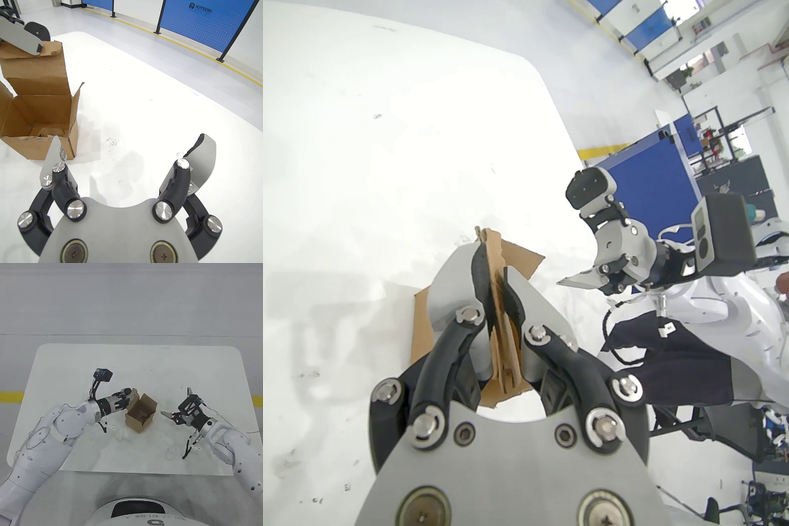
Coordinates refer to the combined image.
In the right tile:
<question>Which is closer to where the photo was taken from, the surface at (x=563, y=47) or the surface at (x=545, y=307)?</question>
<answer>The surface at (x=545, y=307) is nearer the lens.</answer>
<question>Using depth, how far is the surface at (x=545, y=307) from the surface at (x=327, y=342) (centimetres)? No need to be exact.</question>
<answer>About 19 centimetres apart.</answer>
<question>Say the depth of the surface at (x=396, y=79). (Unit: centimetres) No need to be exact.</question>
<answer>Approximately 27 centimetres.</answer>
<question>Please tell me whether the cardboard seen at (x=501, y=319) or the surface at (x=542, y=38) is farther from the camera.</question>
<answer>I think the surface at (x=542, y=38).</answer>
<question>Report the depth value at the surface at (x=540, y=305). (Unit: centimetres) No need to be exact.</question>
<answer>About 10 centimetres.</answer>
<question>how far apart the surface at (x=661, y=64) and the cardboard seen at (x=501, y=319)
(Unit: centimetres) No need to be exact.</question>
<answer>I'd say 759 centimetres.</answer>
